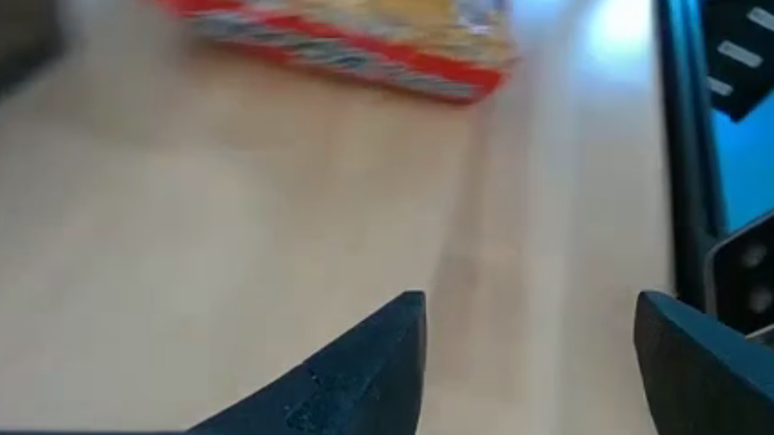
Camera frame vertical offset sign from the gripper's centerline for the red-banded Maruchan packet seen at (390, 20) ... up
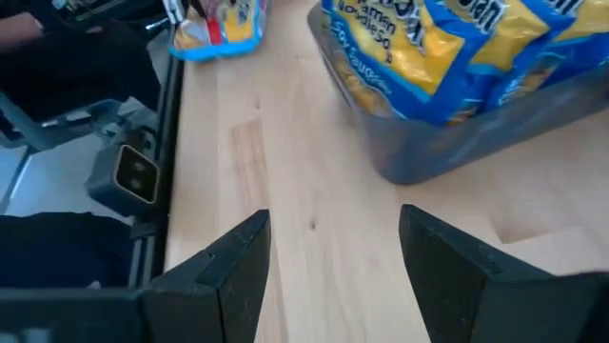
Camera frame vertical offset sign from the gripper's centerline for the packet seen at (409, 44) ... up
